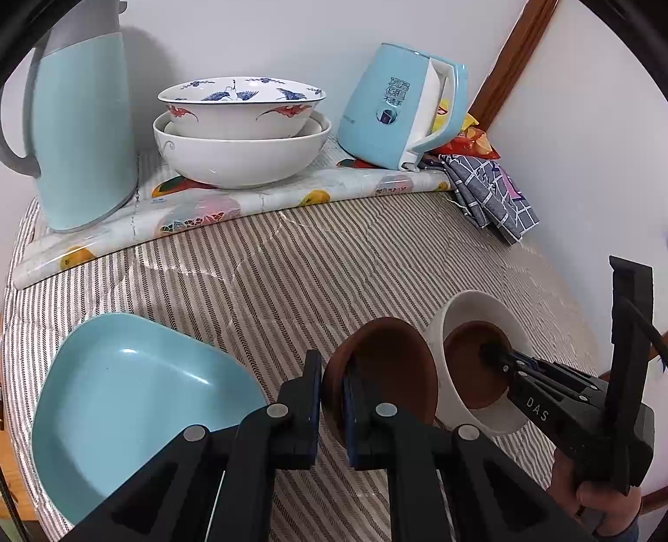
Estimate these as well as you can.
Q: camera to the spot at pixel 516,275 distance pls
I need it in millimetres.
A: 368 millimetres
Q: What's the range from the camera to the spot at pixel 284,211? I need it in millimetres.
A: 274 millimetres
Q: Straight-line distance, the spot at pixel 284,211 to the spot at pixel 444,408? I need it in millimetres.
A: 233 millimetres
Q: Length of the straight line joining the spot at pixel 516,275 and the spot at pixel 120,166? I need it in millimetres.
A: 550 millimetres
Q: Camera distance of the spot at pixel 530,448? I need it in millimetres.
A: 187 millimetres
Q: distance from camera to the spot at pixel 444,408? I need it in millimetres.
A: 148 millimetres
